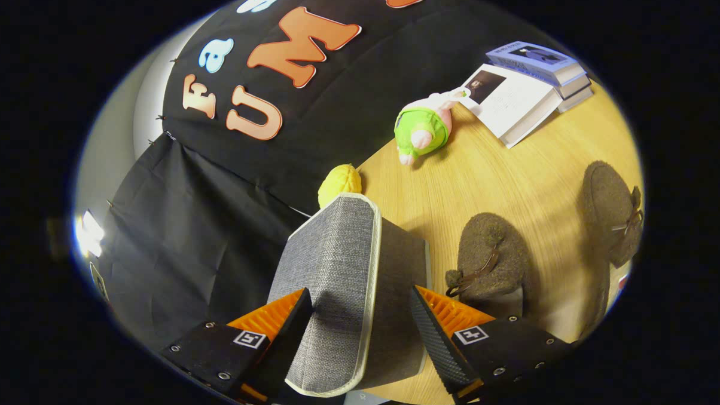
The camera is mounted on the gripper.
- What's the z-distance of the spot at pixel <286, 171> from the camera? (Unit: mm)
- Around 996 millimetres
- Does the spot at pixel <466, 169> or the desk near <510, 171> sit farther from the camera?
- The spot at pixel <466, 169>
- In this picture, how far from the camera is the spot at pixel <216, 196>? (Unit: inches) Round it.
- Around 36 inches
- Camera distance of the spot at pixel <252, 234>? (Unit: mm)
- Around 943 millimetres
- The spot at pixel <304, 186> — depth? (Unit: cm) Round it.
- Around 109 centimetres
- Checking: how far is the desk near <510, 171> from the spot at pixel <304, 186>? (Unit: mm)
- Around 1017 millimetres
